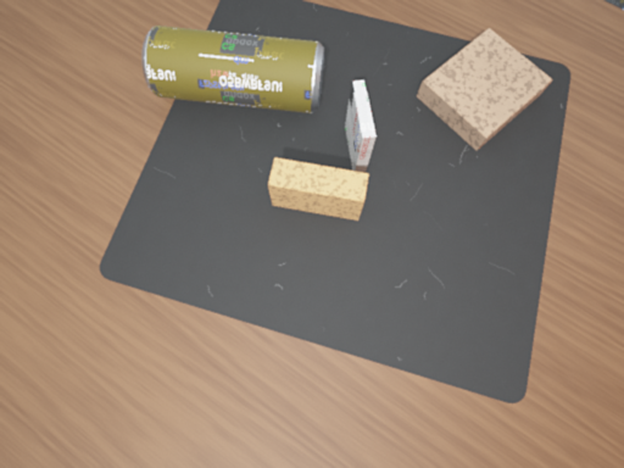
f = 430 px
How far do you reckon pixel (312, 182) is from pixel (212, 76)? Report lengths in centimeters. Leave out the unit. 11.2
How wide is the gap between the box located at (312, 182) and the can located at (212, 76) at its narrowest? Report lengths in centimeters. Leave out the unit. 5.2
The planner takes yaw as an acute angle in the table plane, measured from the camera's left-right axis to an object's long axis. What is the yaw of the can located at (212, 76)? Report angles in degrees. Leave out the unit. 7
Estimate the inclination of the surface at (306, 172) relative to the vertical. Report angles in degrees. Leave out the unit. 90
